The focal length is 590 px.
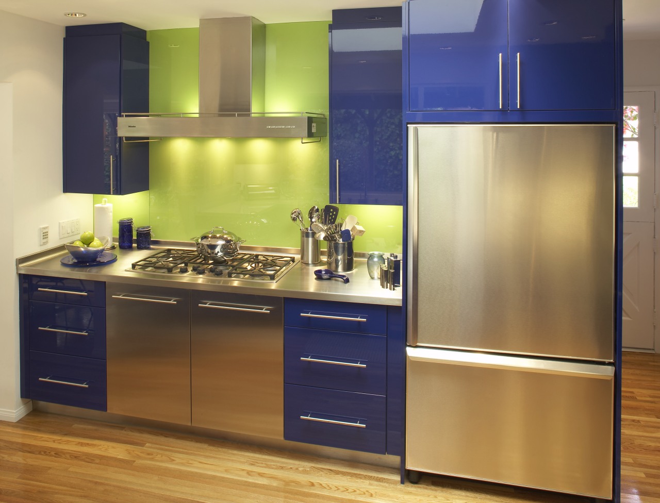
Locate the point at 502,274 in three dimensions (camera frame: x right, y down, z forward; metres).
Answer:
(0.76, 0.10, 2.59)

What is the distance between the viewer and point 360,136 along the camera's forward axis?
3.17m

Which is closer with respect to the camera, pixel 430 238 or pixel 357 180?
pixel 430 238

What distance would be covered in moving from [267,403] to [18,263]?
5.29ft

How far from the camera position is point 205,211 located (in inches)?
148

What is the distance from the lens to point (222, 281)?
3047mm

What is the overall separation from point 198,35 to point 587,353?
279 cm

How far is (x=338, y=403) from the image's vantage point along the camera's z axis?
116 inches

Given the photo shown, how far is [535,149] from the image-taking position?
2504mm

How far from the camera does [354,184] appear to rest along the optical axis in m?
3.21

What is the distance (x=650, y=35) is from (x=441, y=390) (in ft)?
10.1

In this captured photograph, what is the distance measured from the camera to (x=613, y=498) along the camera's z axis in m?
2.61

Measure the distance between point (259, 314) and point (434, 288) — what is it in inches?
35.3

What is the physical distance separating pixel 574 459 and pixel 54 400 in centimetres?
277

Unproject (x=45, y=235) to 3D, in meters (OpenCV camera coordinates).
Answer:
(-1.69, -0.09, 3.50)

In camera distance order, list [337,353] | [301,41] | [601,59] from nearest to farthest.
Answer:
[601,59], [337,353], [301,41]

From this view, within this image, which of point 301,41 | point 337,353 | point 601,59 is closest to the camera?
point 601,59

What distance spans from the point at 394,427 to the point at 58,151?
253cm

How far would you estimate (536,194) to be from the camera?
2.52 metres

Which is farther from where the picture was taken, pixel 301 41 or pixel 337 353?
pixel 301 41

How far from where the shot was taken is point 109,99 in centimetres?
349

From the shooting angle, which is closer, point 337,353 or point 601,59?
point 601,59

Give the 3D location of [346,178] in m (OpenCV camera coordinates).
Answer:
(0.09, -0.40, 3.21)
